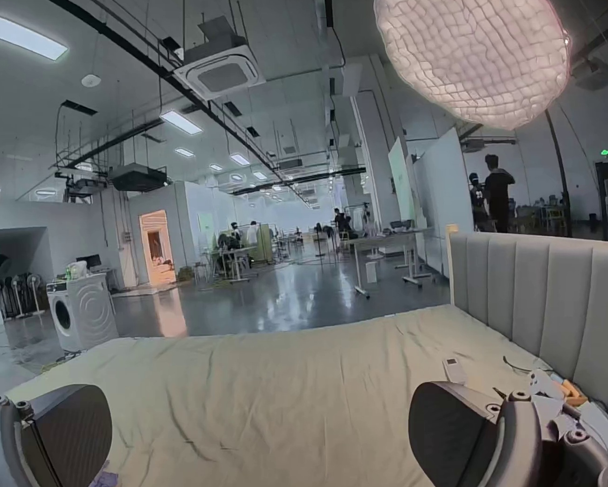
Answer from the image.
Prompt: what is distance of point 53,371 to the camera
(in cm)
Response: roughly 78.4cm

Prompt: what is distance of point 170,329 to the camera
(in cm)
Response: roughly 298.1cm

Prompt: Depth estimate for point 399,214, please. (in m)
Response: roughly 6.008m

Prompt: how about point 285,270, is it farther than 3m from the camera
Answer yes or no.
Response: yes

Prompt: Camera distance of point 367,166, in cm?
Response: roughly 628.8cm

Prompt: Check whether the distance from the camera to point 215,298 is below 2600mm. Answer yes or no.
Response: no

